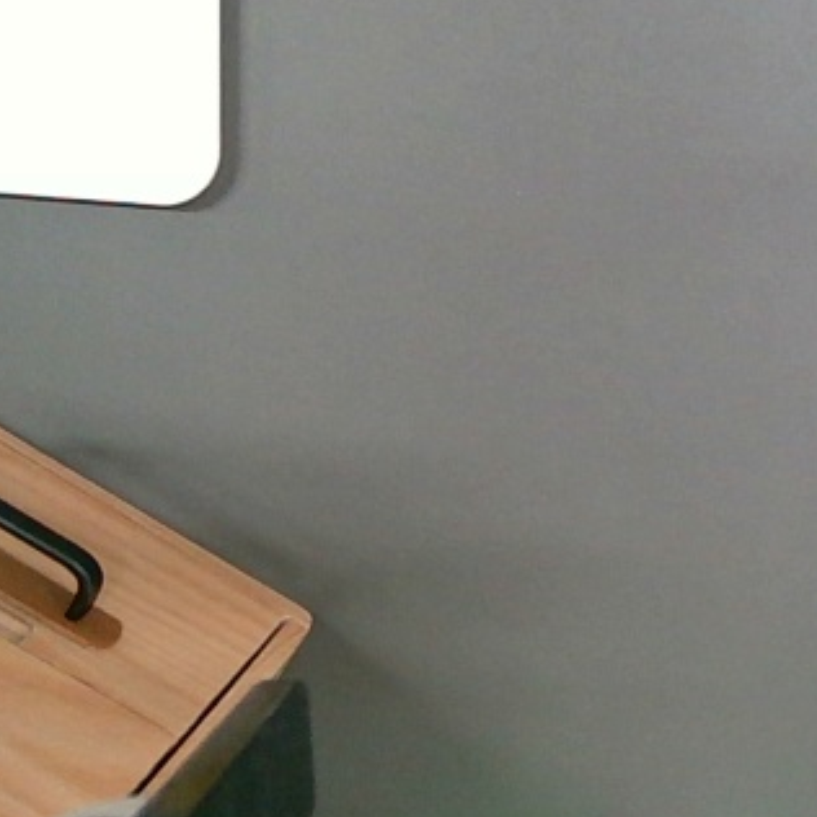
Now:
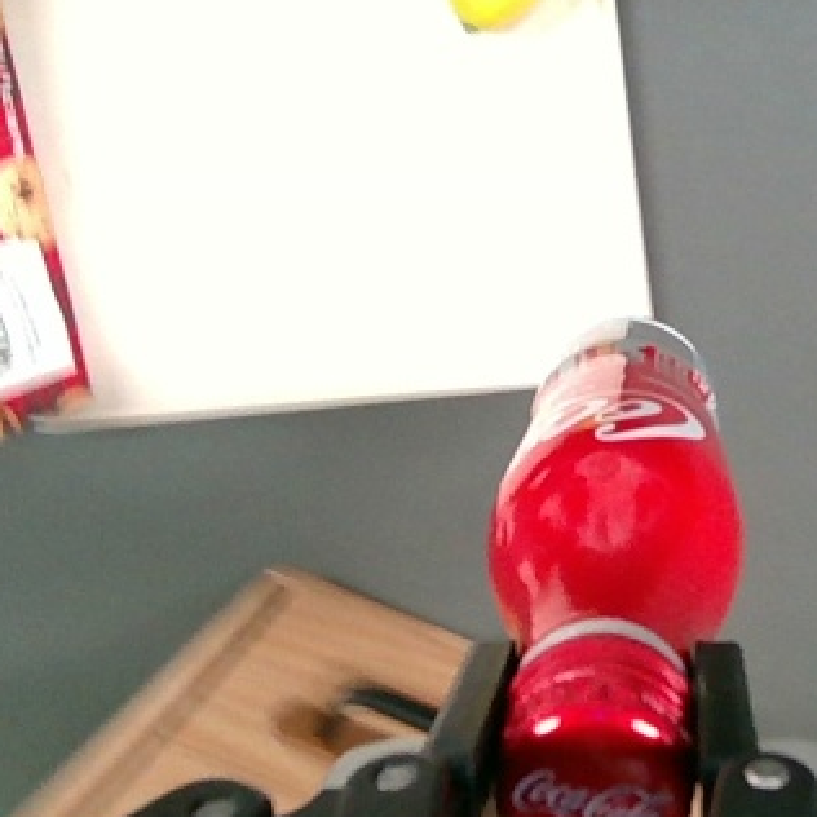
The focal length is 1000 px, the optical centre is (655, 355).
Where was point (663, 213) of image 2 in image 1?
[240, 61]
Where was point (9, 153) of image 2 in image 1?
out of view
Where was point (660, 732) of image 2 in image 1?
moved
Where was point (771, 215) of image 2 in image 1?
[332, 82]
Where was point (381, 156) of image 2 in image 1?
out of view
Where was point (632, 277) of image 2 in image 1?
[206, 113]
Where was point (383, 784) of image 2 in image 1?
on the gripper
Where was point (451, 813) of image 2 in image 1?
on the gripper
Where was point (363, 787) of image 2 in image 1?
on the gripper
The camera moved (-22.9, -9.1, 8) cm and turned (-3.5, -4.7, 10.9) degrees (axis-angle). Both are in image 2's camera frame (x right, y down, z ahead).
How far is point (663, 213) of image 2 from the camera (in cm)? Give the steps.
Same point in image 1: (240, 61)
Lens distortion: small
Without the rotation = (240, 61) rotated by (3.5, 4.7, -10.9) degrees = (274, 80)
Disparity in x = 274 - 663 = -389 px
Pixels from centre = 274 - 655 = -381 px
Depth = (focal length * move right - pixels from centre * move ahead) / disparity = (1000 * (-22.9) - (-381) * 8) / (-389) = (-22900 - (-3048)) / (-389) = -19852 / (-389) = 51.0 cm
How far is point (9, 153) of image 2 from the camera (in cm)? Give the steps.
Same point in image 1: out of view, so can't triangulate
Depth by eye ~ 49.2 cm
